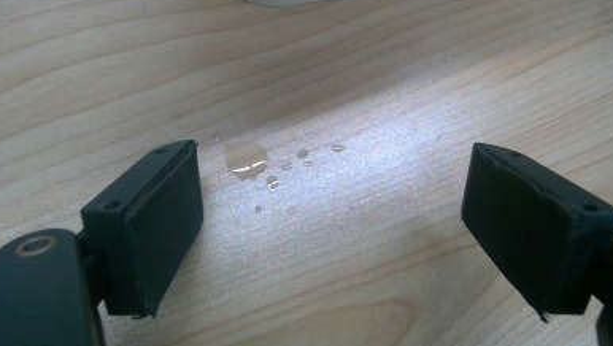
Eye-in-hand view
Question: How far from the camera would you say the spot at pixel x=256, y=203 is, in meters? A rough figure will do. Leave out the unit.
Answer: 0.11

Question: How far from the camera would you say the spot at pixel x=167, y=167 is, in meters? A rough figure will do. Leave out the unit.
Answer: 0.08

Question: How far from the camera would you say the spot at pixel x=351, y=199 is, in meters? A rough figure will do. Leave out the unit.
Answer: 0.11

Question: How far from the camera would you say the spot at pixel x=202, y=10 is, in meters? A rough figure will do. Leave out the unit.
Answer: 0.14

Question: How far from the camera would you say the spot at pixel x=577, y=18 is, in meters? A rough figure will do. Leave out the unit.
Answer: 0.16

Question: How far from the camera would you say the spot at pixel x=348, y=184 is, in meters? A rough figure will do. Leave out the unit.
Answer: 0.12

